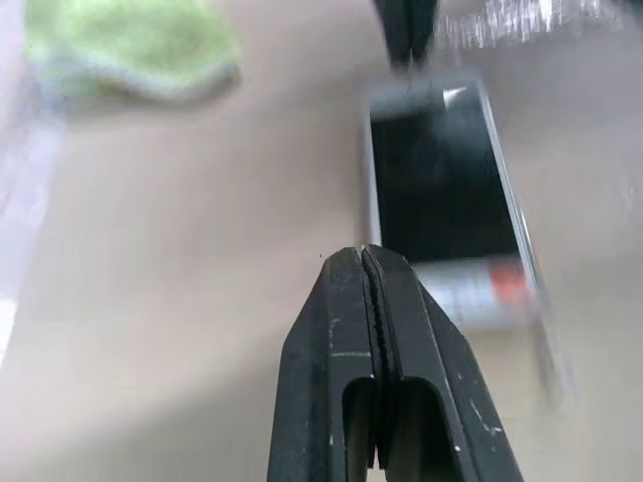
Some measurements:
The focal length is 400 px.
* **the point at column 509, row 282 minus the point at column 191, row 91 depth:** -100 millimetres
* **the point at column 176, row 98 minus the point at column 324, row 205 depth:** 68 millimetres
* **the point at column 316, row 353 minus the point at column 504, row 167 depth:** -106 millimetres
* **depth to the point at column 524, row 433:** 116 millimetres
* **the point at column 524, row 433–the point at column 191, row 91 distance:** 239 millimetres
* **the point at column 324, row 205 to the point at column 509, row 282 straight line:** 82 millimetres
